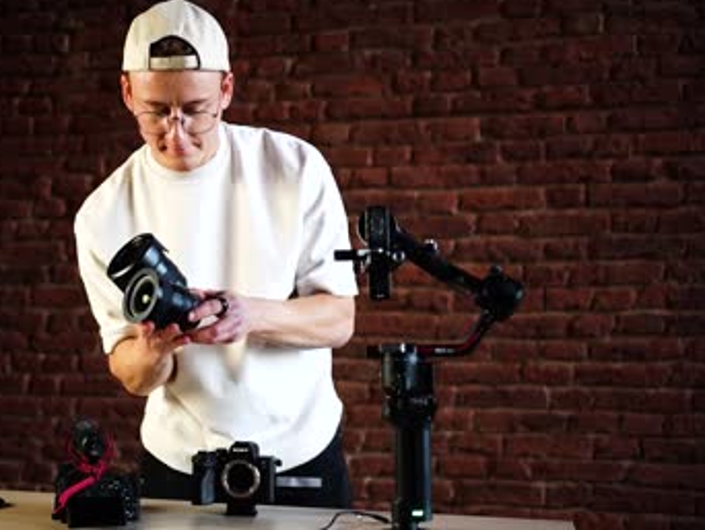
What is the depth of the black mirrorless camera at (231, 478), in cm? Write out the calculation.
Edge pixels: (192, 478), (276, 478)
True span ~ 14.3 cm
Span in pixels = 276 - 192 = 84 px
Focal length ~ 1120 px
Distance from the camera = focal length * true span / span in pixels = 1120 * 14.3 / 84 = 190.7 cm
